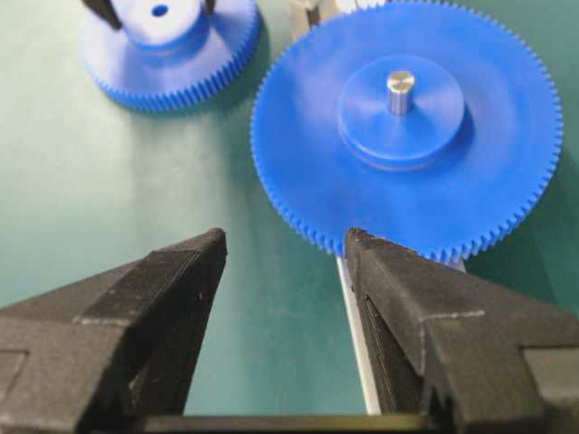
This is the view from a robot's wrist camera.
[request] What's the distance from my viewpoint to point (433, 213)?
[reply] 10.8in
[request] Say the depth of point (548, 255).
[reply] 12.3in
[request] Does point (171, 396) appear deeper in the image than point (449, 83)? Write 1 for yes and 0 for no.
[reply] 0
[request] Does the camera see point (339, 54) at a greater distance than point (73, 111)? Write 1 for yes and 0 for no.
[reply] 0
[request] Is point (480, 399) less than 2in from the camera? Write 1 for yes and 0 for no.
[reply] 0
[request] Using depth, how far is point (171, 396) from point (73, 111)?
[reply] 12.8in
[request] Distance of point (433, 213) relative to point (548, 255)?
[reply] 3.2in
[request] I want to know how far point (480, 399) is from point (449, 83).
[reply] 9.3in
